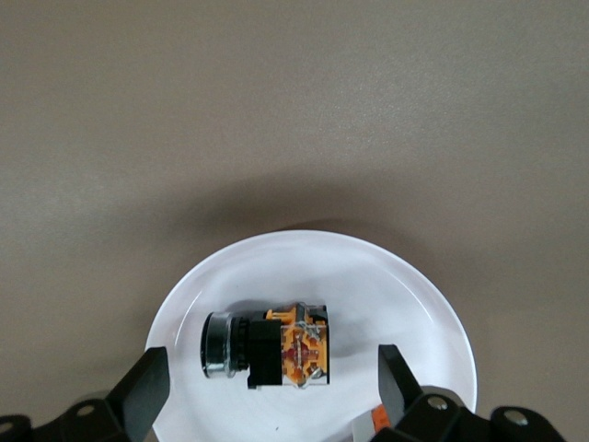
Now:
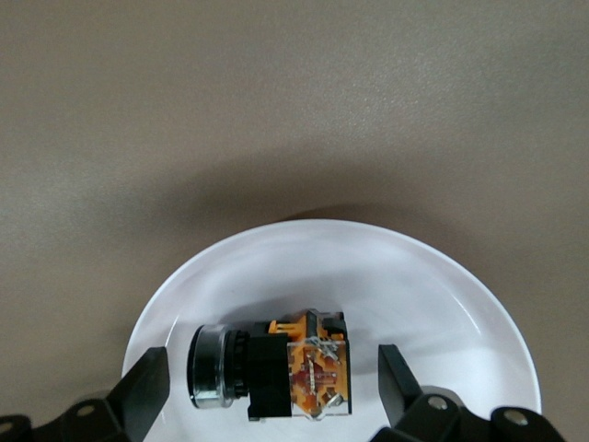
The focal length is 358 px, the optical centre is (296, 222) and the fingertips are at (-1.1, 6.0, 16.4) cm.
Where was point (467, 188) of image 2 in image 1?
[426, 209]
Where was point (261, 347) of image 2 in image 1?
[260, 330]
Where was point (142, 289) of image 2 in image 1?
[162, 282]
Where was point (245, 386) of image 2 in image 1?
[246, 360]
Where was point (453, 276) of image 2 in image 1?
[412, 278]
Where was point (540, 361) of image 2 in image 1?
[477, 349]
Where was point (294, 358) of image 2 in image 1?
[286, 338]
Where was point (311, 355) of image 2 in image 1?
[299, 336]
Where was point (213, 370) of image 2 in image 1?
[221, 347]
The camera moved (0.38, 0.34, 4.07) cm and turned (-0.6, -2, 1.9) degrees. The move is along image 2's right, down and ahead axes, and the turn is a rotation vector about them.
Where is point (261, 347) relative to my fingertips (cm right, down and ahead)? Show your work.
Same point in image 1: (260, 330)
Lens distortion: small
Without the rotation = (260, 330) rotated by (0.6, 2, -1.9) degrees = (276, 327)
Shift in y = 327 - 347 = -20 px
Pixels from centre = 327 - 222 = 105 px
Depth = (focal length * move down - pixels from centre * move ahead) / shift = (358 * 0.34 - 105 * 4.07) / (-20) = (121.72 - 427.35) / (-20) = -305.63 / (-20) = 15.3 cm
Right of the camera = (x - centre x) * depth / focal length = (261 - 296) * 15.3 / 358 = -1.5 cm
Down from the camera = (y - centre y) * depth / focal length = (347 - 222) * 15.3 / 358 = 5.3 cm
Offset = (right, down, depth) - fingertips = (-1.5, 5.3, 15.3) - (-1.1, 6.0, 16.4) = (-0.4, -0.7, -1.1) cm
Between the fingers? yes
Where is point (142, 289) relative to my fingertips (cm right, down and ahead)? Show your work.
Same point in image 1: (162, 282)
Lens distortion: small
Without the rotation = (162, 282) rotated by (0.6, 2, -1.9) degrees = (178, 282)
Shift in x = 178 - 142 = 36 px
Pixels from centre = 178 - 296 = -118 px
Depth = (focal length * move right - pixels from centre * move ahead) / shift = (358 * 0.38 - (-118) * 4.07) / 36 = (136.04 - (-480.26)) / 36 = 616.3 / 36 = 17.1 cm
Right of the camera = (x - centre x) * depth / focal length = (142 - 296) * 17.1 / 358 = -7.4 cm
Down from the camera = (y - centre y) * depth / focal length = (289 - 222) * 17.1 / 358 = 3.2 cm
Offset = (right, down, depth) - fingertips = (-7.4, 3.2, 17.1) - (-1.1, 6.0, 16.4) = (-6.3, -2.8, 0.7) cm
Between the fingers? no
